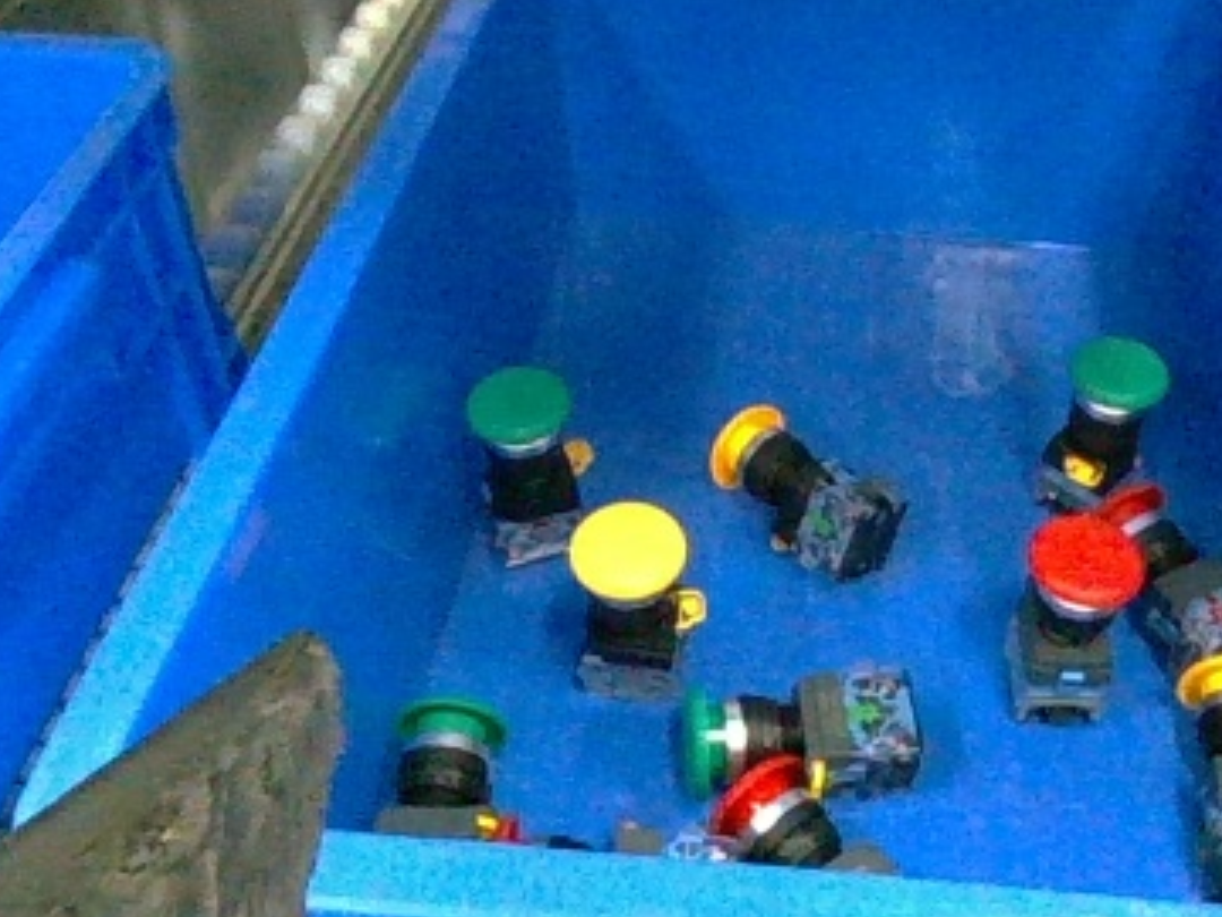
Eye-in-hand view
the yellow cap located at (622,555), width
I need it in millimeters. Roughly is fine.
39 mm or so.
